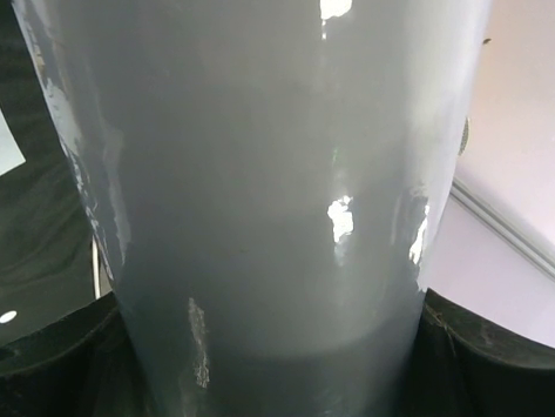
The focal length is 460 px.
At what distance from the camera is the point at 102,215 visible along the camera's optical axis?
0.237 feet

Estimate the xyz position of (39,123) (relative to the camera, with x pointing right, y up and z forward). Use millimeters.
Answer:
(-103, 37, 201)

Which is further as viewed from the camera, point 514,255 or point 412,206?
point 514,255

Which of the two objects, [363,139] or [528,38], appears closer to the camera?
[363,139]

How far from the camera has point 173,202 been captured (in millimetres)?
63

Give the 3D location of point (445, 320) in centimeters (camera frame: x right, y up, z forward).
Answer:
(3.2, -2.1, 8.7)

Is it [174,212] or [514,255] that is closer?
[174,212]

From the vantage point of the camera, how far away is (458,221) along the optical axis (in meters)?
1.00

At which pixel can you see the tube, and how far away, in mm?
(263, 160), 59 mm

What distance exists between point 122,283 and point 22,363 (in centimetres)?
1.9

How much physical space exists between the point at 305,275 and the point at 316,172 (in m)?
0.02

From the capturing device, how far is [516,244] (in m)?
0.97

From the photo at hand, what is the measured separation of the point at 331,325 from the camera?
0.247 feet

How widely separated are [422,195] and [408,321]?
0.093 feet

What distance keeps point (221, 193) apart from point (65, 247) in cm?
25.5

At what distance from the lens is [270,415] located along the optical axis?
84mm

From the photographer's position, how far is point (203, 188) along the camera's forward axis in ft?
0.20

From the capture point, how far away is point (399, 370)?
9.3cm
